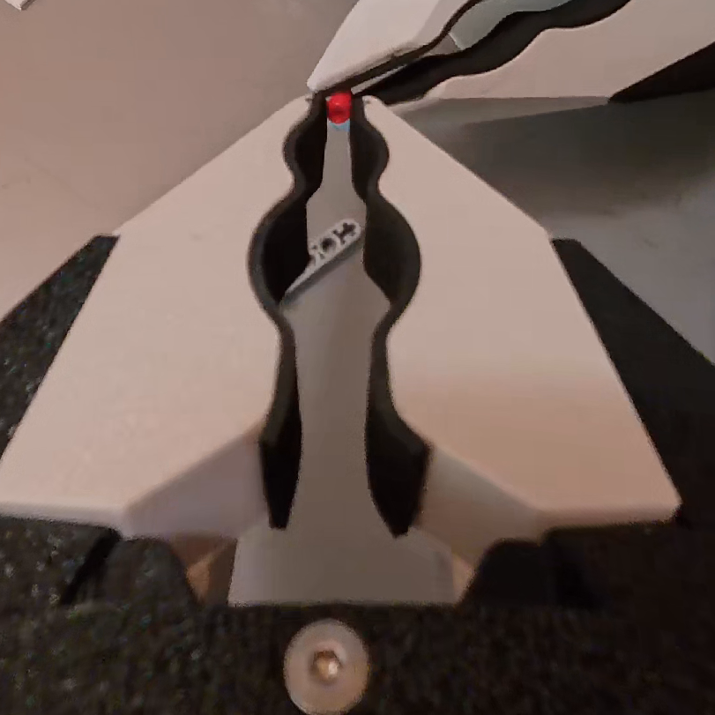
Prompt: Guess how far point <462, 26> is from the lens.
A. 5.7 cm
B. 2.9 cm
C. 11.4 cm
D. 22.5 cm
Response: D. 22.5 cm

Prompt: Guess how far the grey bench at <36, 158> is from the lens.
A. 20.7 cm
B. 12.5 cm
C. 56.9 cm
D. 34.3 cm
Response: A. 20.7 cm

Prompt: Guess how far the light grey angled beam at <334, 245> is from the lens.
A. 46.8 cm
B. 21.7 cm
C. 10.1 cm
D. 100.7 cm
Response: B. 21.7 cm

